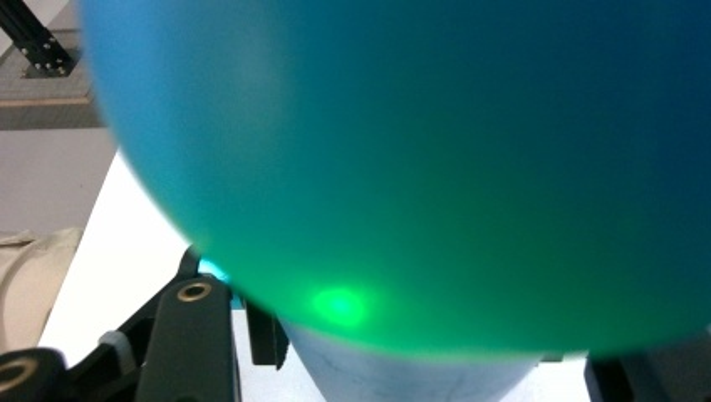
What's the camera depth reading for the surface at column 19, row 268 in inches? Format: JSON
Answer: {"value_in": 12.2}
Give me the range from the camera to the surface at column 245, row 372. [inches] Format: JSON
Answer: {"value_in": 6.2}
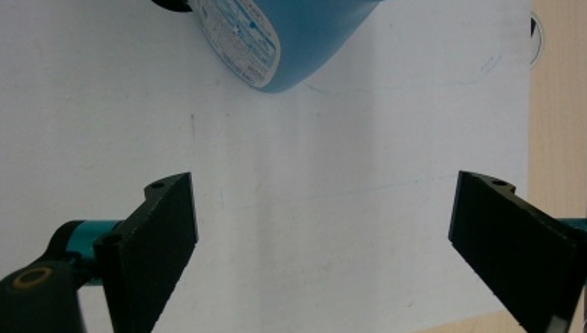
What's the camera depth reading for the surface at column 363, row 235 in inches? Format: JSON
Answer: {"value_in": 9.5}
Give me the range from the camera to the surface at column 9, row 114. [inches] Format: JSON
Answer: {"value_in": 7.2}
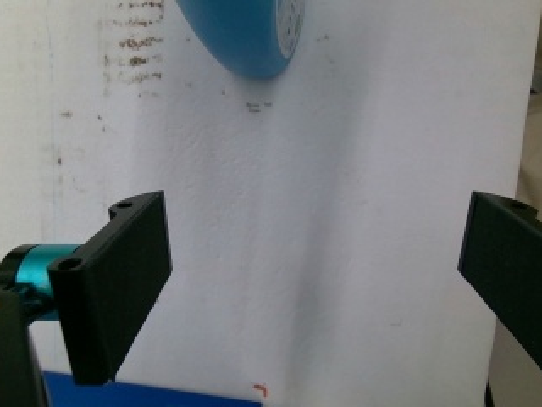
What's the camera depth reading for the surface at column 85, row 190 in inches? Format: JSON
Answer: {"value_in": 9.9}
Give me the range from the camera to the surface at column 33, row 24. [inches] Format: JSON
Answer: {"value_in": 9.6}
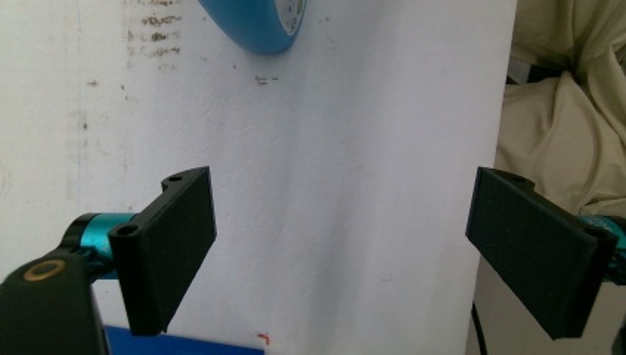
What's the camera depth reading for the surface at column 406, row 339 in inches? Format: JSON
Answer: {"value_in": 9.0}
Give me the range from the camera to the surface at column 166, row 169. [inches] Format: JSON
Answer: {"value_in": 9.2}
